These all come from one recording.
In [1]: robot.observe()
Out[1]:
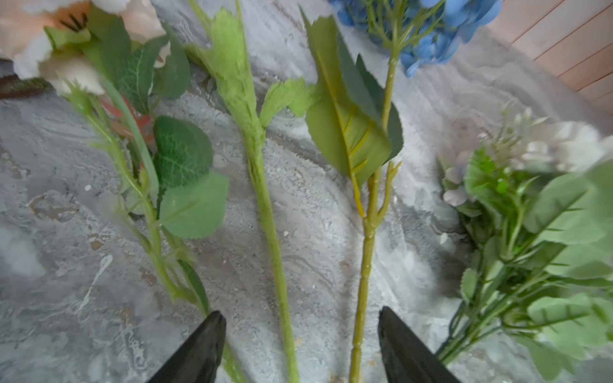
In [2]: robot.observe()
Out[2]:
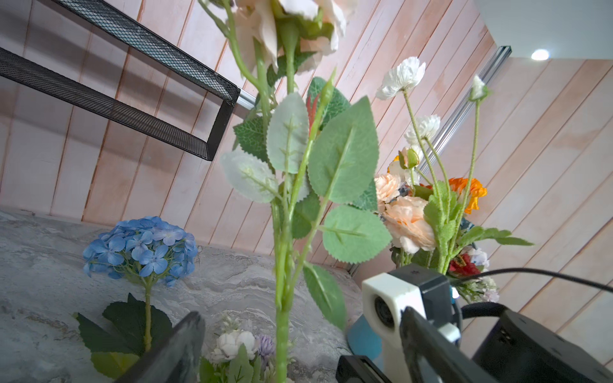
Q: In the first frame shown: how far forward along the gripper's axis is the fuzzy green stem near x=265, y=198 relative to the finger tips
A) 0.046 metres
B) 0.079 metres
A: B) 0.079 metres
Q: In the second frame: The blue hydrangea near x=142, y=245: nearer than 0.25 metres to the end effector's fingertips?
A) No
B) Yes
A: A) No
